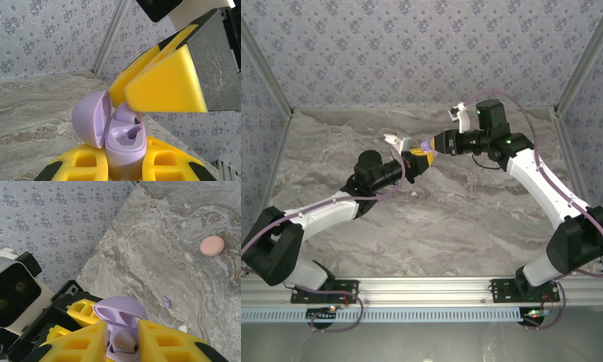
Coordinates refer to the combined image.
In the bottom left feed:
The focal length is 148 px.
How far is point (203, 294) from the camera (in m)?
0.325
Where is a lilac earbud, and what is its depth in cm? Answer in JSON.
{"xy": [123, 342], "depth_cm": 9.7}
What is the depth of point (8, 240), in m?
0.556
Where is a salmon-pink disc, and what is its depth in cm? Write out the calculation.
Location: (211, 245)
Edges: (212, 235), (212, 256)
Size in the image = 256 − 235 = 21 px
True size ≈ 4.9 cm
Distance from the camera = focal length × true size ÷ size in the image = 148 × 4.9 ÷ 21 = 34.5 cm
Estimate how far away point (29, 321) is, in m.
0.141
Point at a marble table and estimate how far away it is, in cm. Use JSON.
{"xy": [158, 237], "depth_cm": 47.7}
